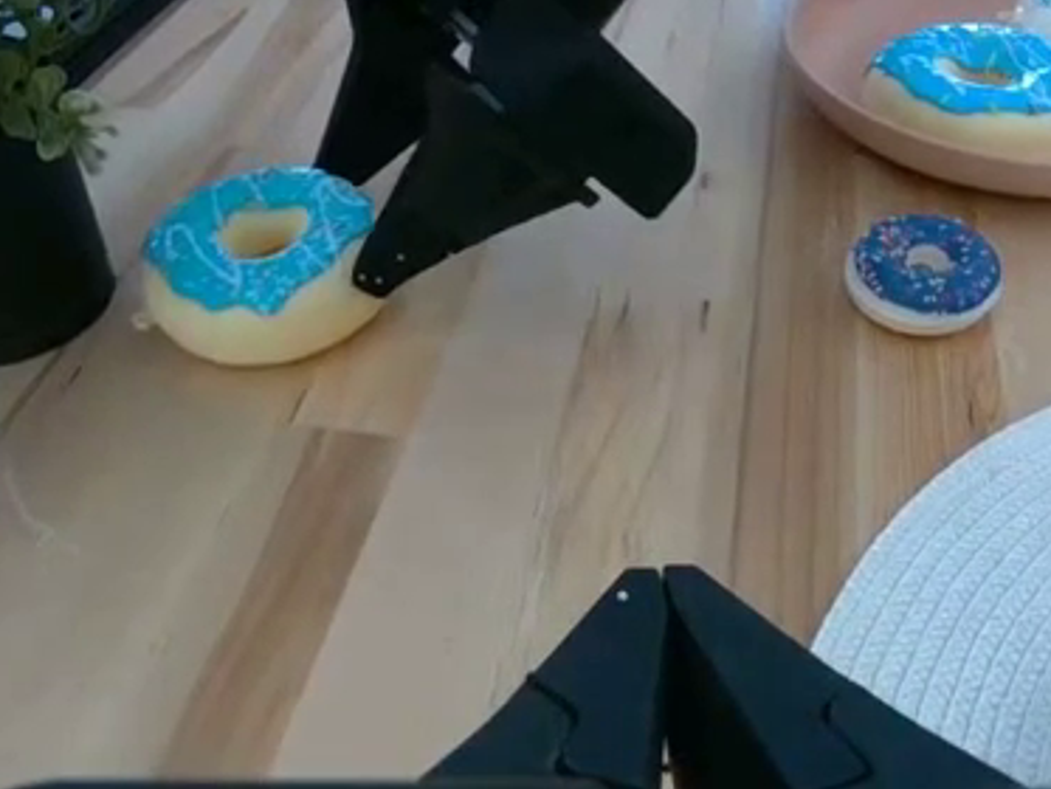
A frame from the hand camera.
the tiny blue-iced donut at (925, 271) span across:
5 centimeters.
